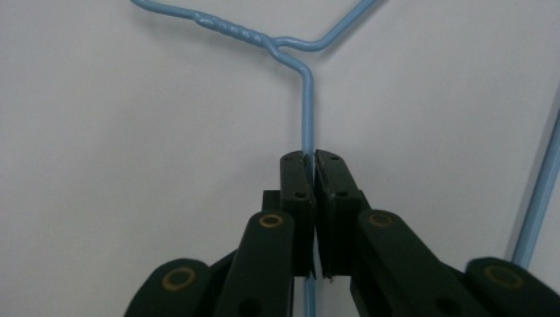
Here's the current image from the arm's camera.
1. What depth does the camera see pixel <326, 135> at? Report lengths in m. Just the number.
0.118
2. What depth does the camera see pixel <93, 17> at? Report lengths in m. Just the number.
0.136
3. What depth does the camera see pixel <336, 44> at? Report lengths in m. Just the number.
0.123
